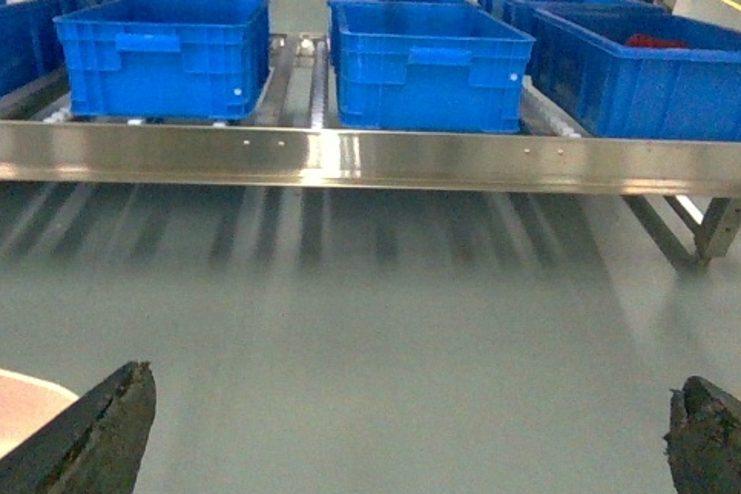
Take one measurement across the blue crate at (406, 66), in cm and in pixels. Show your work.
Actual size ≈ 30.7 cm
Edge pixels: (339, 64), (523, 70)
Size in the image = √((523 - 339)² + (70 - 64)²) = 184 px
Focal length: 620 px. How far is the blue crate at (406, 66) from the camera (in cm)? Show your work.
Depth = focal length × actual size / size in the image = 620 × 30.7 / 184 = 103.4 cm
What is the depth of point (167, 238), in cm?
135.8
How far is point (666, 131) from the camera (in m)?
1.05
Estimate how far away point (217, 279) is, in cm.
124.4
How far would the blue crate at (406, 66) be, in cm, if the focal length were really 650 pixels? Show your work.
Depth = focal length × actual size / size in the image = 650 × 30.7 / 184 = 108.5 cm
